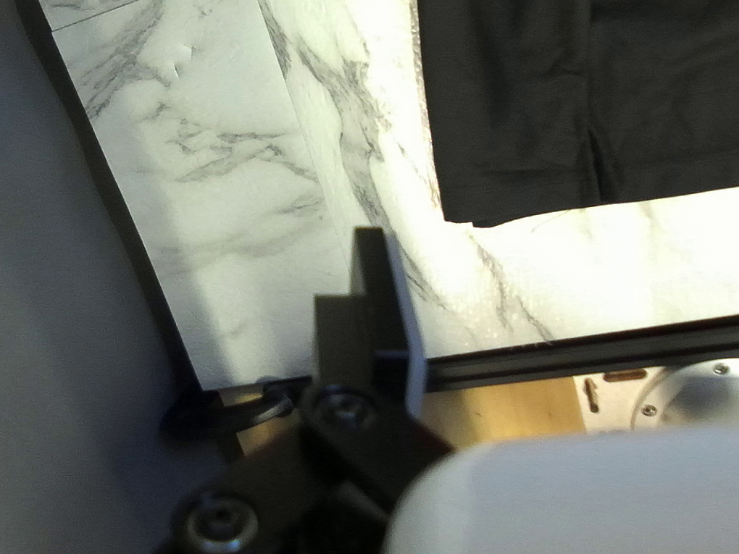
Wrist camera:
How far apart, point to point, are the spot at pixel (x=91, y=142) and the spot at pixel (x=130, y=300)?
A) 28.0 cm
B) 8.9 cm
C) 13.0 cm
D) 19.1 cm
C
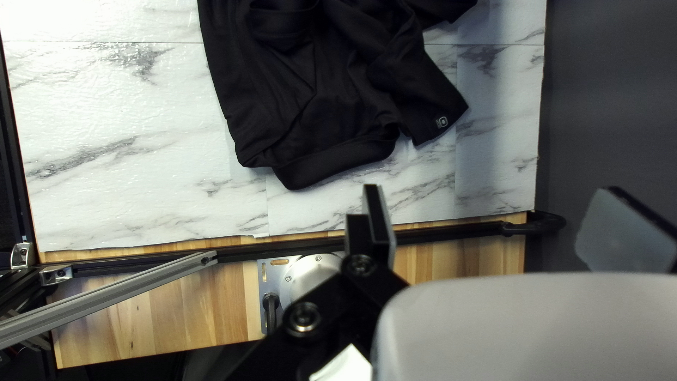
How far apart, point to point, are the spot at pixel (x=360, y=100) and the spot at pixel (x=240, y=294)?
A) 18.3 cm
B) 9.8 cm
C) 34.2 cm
C
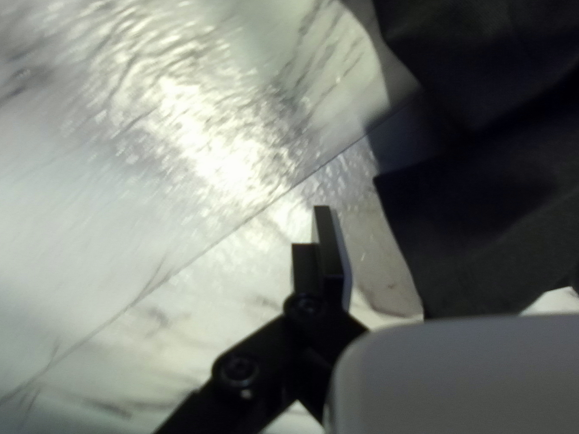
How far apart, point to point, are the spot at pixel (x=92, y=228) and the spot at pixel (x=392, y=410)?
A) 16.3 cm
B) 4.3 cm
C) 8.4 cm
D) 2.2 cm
A
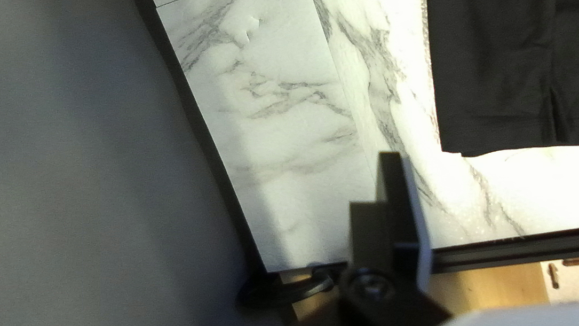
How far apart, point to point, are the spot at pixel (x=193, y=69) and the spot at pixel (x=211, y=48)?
3.0 cm
